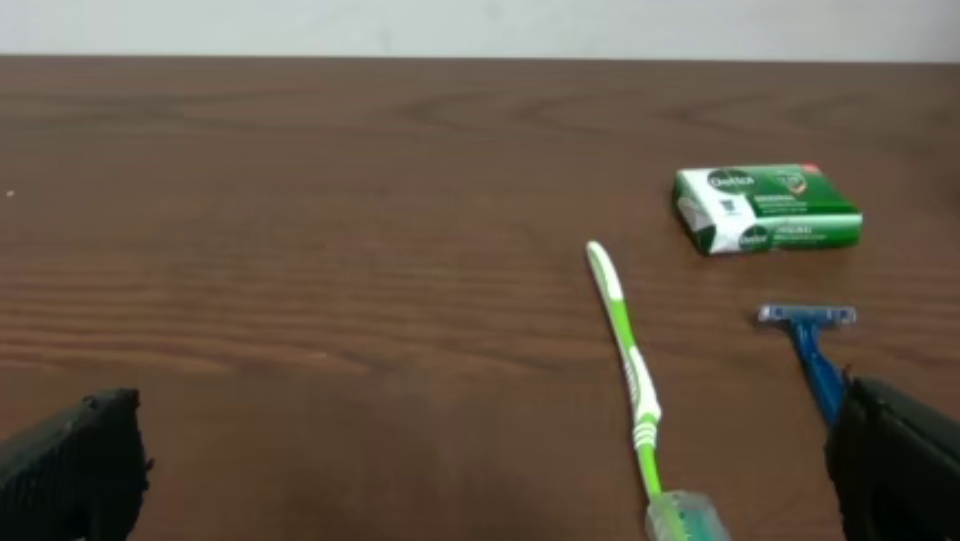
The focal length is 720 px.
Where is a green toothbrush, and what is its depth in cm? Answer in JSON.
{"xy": [686, 508], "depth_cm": 25.3}
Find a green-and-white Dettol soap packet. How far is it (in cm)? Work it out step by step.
Location: (757, 209)
Edges: (680, 213), (850, 203)
Span in the image = √((850 - 680)² + (213 - 203)²) = 170 px
True span ≈ 9.3 cm
Depth = focal length · true span / span in the image = 720 · 9.3 / 170 = 39.4 cm
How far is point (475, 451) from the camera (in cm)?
28.4
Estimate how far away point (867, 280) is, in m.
0.378
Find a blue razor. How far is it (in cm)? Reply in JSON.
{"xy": [805, 320], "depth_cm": 33.9}
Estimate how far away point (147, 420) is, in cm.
29.3
